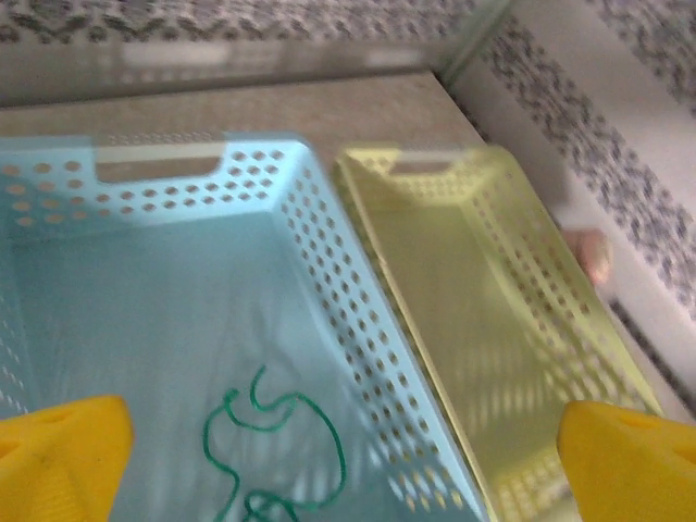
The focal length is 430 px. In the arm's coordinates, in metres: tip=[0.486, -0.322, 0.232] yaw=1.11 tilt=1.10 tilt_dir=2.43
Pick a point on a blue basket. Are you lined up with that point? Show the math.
Blue basket: at (163, 315)
Spot straight below the gripper: (188, 497)
Offset right in the image ≈ -0.039 m
Offset up in the image ≈ 0.109 m
Image right, in the arm's axes = (cos(yaw), sin(yaw)) = (cos(1.11), sin(1.11)) = (0.445, 0.896)
Image up, in the arm's axes = (-sin(yaw), cos(yaw)) = (-0.896, 0.445)
Move = offset right · image right + offset up · image up = -0.039 · (0.445, 0.896) + 0.109 · (-0.896, 0.445) = (-0.115, 0.014) m
Target = tip + move = (0.486, -0.322) + (-0.115, 0.014) = (0.371, -0.308) m
Length of the move = √((-0.115)² + 0.014²) = 0.116 m
Lined up (within 0.02 m)? 0.116 ≥ 0.02, so no
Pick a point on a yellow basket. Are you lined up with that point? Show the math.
Yellow basket: at (506, 321)
Spot straight below the gripper: (188, 497)
Offset right in the image ≈ 0.276 m
Offset up in the image ≈ 0.170 m
Image right, in the arm's axes = (cos(yaw), sin(yaw)) = (cos(1.11), sin(1.11)) = (0.445, 0.896)
Image up, in the arm's axes = (-sin(yaw), cos(yaw)) = (-0.896, 0.445)
Move = offset right · image right + offset up · image up = 0.276 · (0.445, 0.896) + 0.170 · (-0.896, 0.445) = (-0.029, 0.323) m
Target = tip + move = (0.486, -0.322) + (-0.029, 0.323) = (0.457, 0.001) m
Length of the move = √((-0.029)² + 0.323²) = 0.324 m
Lined up (within 0.02 m)? 0.324 ≥ 0.02, so no
